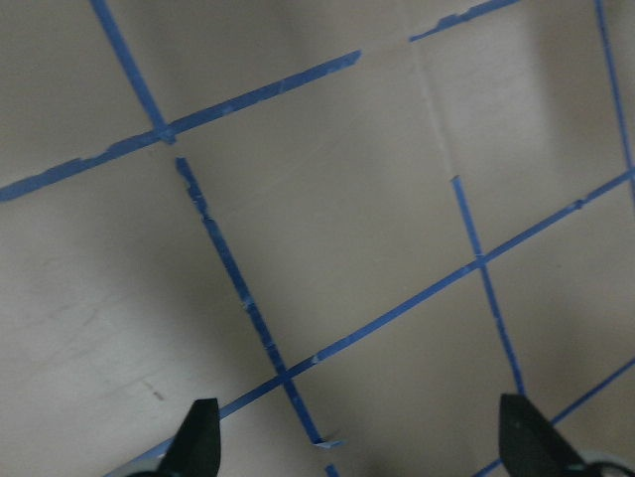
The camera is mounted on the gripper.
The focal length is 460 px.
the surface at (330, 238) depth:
0.412 m
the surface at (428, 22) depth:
0.398 m
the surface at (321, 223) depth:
0.407 m
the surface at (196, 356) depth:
0.400 m
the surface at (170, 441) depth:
0.408 m
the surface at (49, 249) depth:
0.351 m
